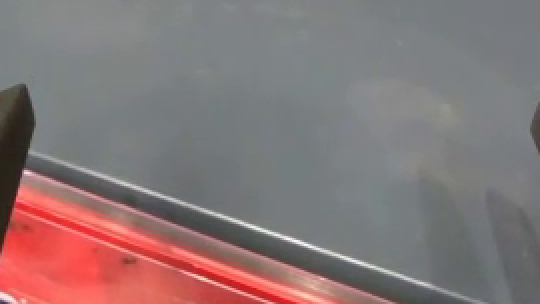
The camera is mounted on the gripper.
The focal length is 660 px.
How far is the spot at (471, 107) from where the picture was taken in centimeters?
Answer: 18.6 centimeters.
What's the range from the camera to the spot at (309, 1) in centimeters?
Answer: 21.2 centimeters.
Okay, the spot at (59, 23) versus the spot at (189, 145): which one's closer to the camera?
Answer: The spot at (189, 145).
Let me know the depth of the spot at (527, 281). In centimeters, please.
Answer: 15.5 centimeters.
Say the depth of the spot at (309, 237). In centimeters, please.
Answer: 16.1 centimeters.
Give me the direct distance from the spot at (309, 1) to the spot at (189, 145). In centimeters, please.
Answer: 6.9 centimeters.
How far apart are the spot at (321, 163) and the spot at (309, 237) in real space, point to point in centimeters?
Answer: 2.2 centimeters.
